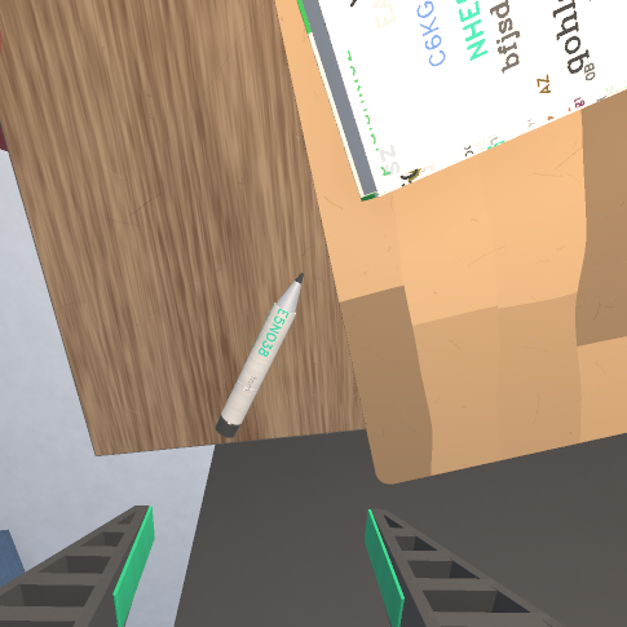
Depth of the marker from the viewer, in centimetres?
21.2 cm
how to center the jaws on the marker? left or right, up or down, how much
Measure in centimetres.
left 0.2 cm, then up 1.6 cm
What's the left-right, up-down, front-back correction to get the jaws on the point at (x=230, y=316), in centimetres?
left 1.9 cm, then up 3.9 cm, then forward 11.9 cm
